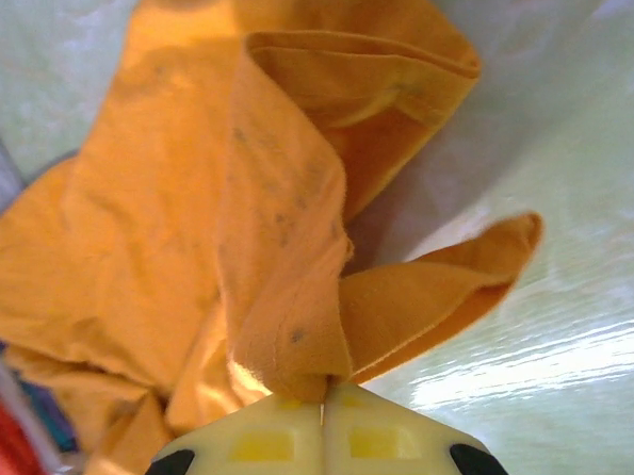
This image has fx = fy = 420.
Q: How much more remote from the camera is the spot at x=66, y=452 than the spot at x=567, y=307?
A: About 33.6 cm
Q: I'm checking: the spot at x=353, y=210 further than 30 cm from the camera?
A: No
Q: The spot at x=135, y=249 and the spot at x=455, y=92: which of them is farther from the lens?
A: The spot at x=135, y=249
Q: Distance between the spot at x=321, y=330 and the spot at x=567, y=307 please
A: About 10.3 cm
